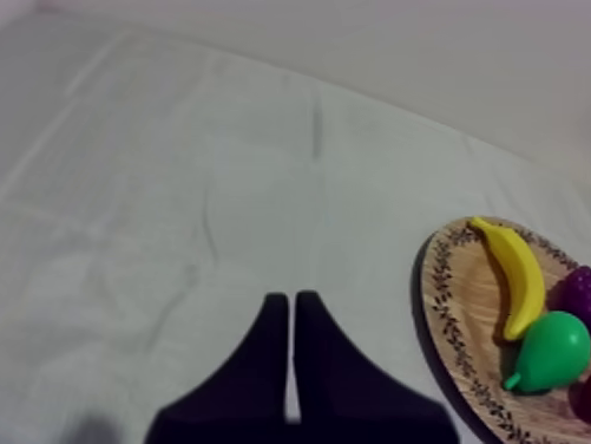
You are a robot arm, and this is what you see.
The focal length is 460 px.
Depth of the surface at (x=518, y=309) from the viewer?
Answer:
About 14.8 inches.
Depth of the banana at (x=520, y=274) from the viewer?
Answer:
About 15.7 inches.
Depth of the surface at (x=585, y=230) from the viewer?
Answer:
About 23.6 inches.
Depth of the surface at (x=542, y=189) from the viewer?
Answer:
About 25.1 inches.
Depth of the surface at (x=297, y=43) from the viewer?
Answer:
About 24.7 inches.
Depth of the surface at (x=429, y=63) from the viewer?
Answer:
About 24.6 inches.
